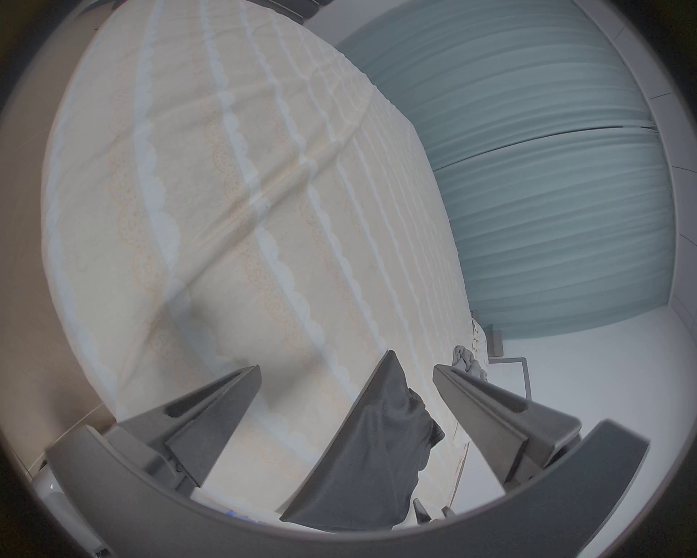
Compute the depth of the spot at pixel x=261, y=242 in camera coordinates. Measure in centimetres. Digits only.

13.3

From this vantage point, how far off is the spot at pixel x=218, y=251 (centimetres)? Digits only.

10.8

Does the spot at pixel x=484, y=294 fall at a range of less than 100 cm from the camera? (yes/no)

No

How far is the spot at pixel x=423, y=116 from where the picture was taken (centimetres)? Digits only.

109.0

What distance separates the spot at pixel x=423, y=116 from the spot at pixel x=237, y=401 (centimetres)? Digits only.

176.6

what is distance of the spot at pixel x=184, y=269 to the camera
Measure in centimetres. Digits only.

9.0

